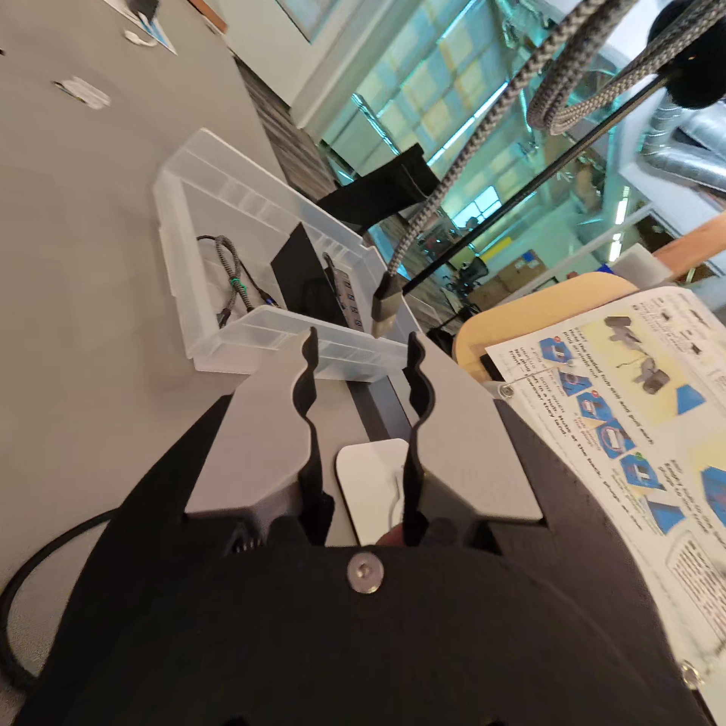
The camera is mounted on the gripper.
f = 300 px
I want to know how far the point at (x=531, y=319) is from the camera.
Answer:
11.6 inches.
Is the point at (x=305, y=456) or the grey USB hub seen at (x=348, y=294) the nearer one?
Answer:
The point at (x=305, y=456).
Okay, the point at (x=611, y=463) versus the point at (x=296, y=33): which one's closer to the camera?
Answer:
The point at (x=611, y=463).
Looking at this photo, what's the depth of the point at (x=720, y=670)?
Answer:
7.3 inches.
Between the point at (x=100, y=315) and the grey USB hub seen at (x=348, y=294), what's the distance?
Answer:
11.8 inches.
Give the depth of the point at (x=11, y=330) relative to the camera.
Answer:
7.1 inches.
